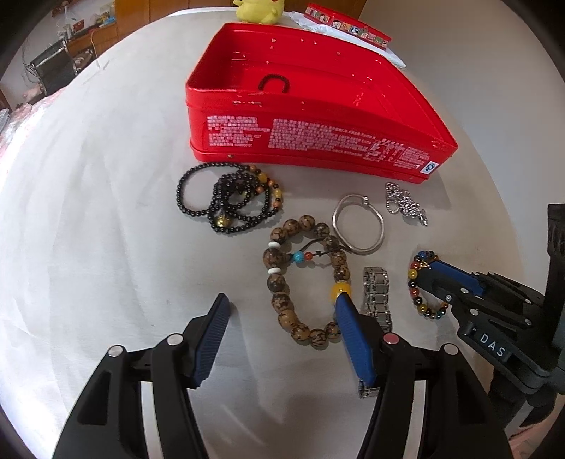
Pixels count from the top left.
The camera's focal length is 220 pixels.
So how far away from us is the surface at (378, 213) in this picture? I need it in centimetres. approximately 17.1 centimetres
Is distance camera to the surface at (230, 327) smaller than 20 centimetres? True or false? true
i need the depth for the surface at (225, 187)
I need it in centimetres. approximately 14.4 centimetres
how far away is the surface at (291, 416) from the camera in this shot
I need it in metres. approximately 0.104 metres
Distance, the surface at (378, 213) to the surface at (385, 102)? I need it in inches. approximately 8.6 inches
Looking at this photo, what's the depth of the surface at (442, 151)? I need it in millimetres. approximately 154 millimetres
